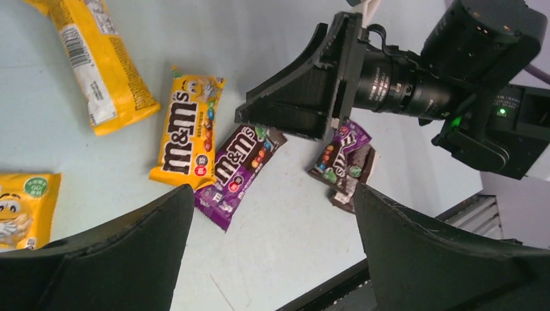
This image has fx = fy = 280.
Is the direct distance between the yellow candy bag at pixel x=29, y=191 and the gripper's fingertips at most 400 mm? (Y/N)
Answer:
Y
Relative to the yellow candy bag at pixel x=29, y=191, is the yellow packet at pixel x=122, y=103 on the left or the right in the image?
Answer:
Right
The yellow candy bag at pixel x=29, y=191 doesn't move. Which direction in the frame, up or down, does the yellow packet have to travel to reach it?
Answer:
Down
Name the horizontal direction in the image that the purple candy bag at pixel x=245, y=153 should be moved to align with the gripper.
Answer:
Right
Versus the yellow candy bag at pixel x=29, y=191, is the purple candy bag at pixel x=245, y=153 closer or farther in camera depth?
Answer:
Farther
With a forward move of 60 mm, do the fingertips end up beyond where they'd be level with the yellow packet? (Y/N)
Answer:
N
